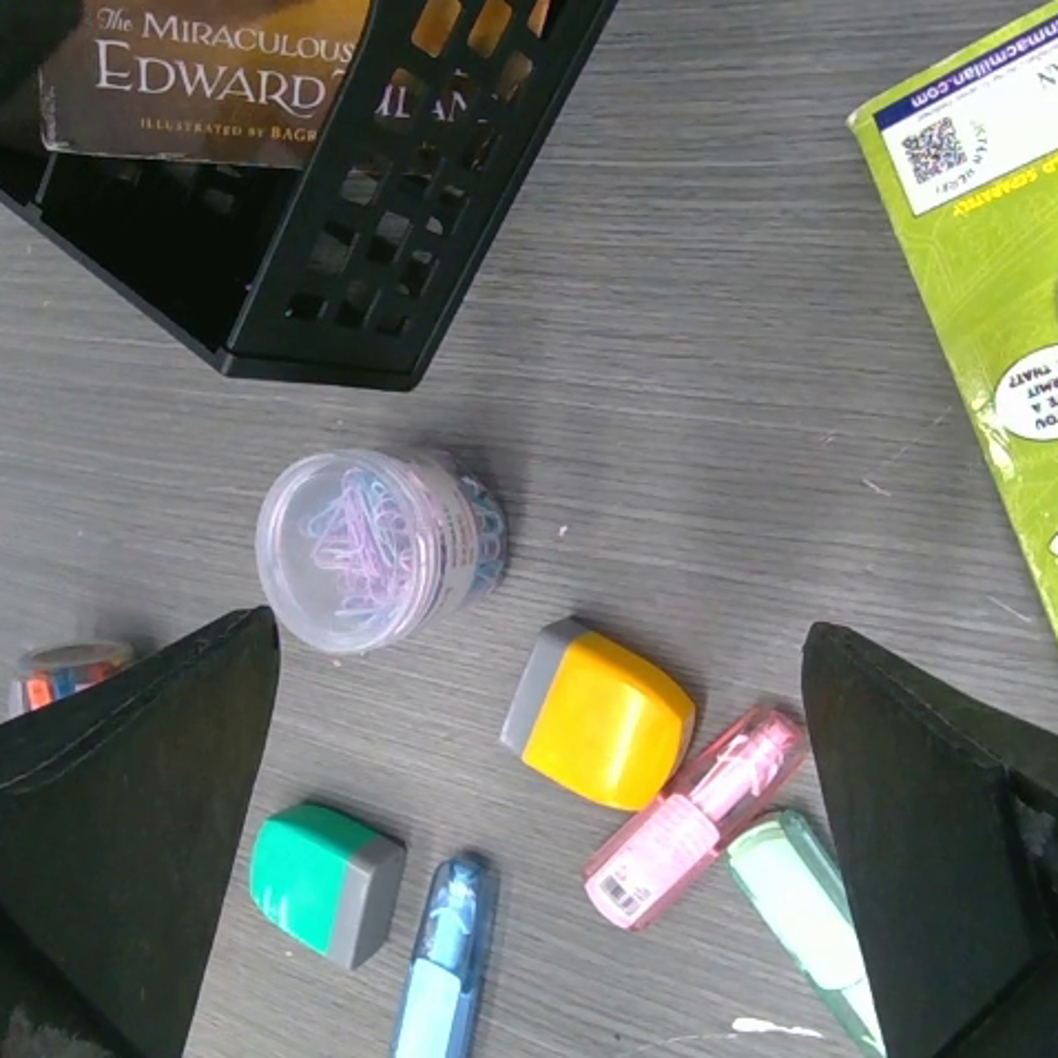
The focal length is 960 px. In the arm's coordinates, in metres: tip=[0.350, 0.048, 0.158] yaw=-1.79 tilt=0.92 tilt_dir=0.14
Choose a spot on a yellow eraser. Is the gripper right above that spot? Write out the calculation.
Yellow eraser: pixel (603, 716)
Spot straight below the gripper: (748, 569)
Error right in the image ≈ -0.038 m
Error up in the image ≈ -0.043 m
Image right, in the arm's axes = (cos(yaw), sin(yaw)) = (cos(-1.79), sin(-1.79)) = (-0.217, -0.976)
Image up, in the arm's axes = (-sin(yaw), cos(yaw)) = (0.976, -0.217)
Move = error right * image right + error up * image up = -0.038 * (-0.217, -0.976) + (-0.043) * (0.976, -0.217) = (-0.034, 0.046) m
Goal = tip + move = (0.350, 0.048) + (-0.034, 0.046) = (0.316, 0.094) m
Distance to move = sqrt((-0.034)^2 + 0.046^2) = 0.057 m
Lined up (within 0.02 m)? 0.057 >= 0.02, so no
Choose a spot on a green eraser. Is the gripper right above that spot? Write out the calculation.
Green eraser: pixel (328, 864)
Spot straight below the gripper: (748, 569)
Error right in the image ≈ -0.140 m
Error up in the image ≈ -0.106 m
Image right, in the arm's axes = (cos(yaw), sin(yaw)) = (cos(-1.79), sin(-1.79)) = (-0.217, -0.976)
Image up, in the arm's axes = (-sin(yaw), cos(yaw)) = (0.976, -0.217)
Move = error right * image right + error up * image up = -0.140 * (-0.217, -0.976) + (-0.106) * (0.976, -0.217) = (-0.073, 0.160) m
Goal = tip + move = (0.350, 0.048) + (-0.073, 0.160) = (0.277, 0.208) m
Distance to move = sqrt((-0.073)^2 + 0.160^2) = 0.176 m
Lined up (within 0.02 m)? 0.176 >= 0.02, so no
